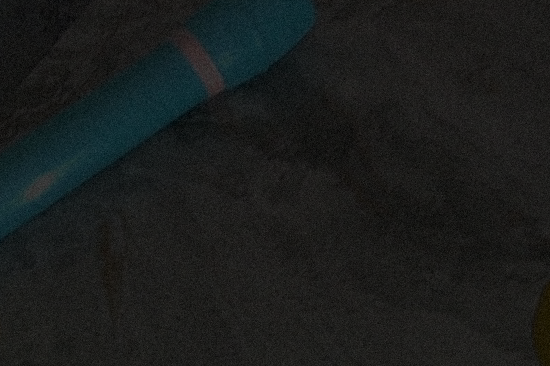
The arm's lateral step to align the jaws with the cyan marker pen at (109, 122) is 7.0 cm to the left.
